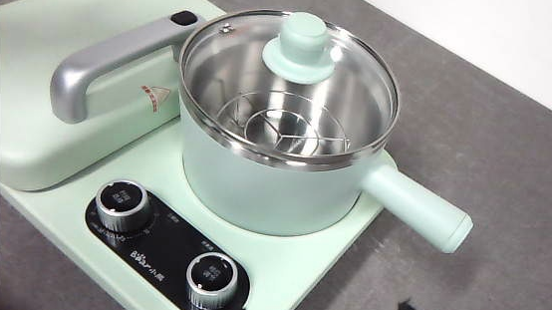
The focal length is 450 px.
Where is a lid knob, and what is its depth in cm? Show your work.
Location: (298, 56)
Endpoints: (284, 77), (325, 25)
Apparent span = √((325 - 284)² + (77 - 25)²) = 66 px
Real span ≈ 4.2 cm
Distance from the camera = focal length × real span / apparent span = 450 × 4.2 / 66 = 28.6 cm
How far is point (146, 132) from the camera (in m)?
0.368
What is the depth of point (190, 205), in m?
0.345
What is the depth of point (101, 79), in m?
0.334
